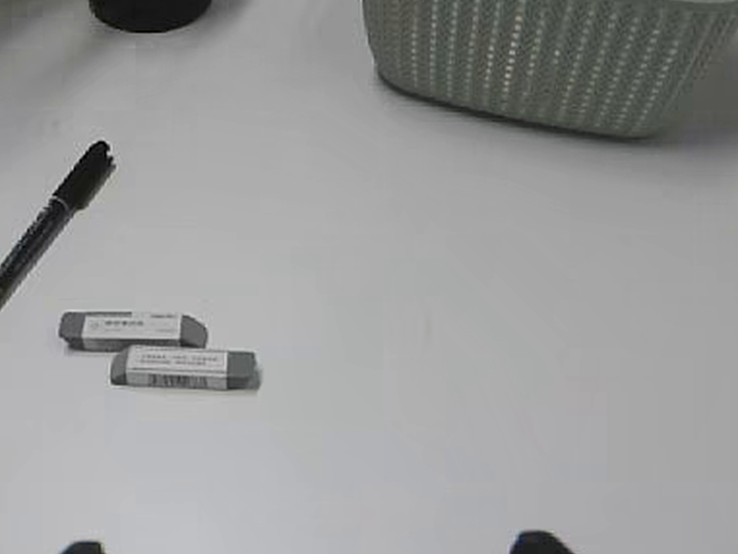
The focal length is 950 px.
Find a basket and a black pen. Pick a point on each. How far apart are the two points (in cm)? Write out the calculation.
Basket: pixel (585, 59), depth ≈ 47.3 cm
Black pen: pixel (95, 165), depth ≈ 48.6 cm
Gap in the image plane ≈ 25.0 cm
Depth gap = 48.6 - 47.3 = 1.3 cm
Total distance = √(gap in the image plane² + depth gap²) = √(25.0² + 1.3²) = 25.0 cm
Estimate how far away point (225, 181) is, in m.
0.491
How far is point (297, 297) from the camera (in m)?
0.446
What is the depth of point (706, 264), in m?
0.463
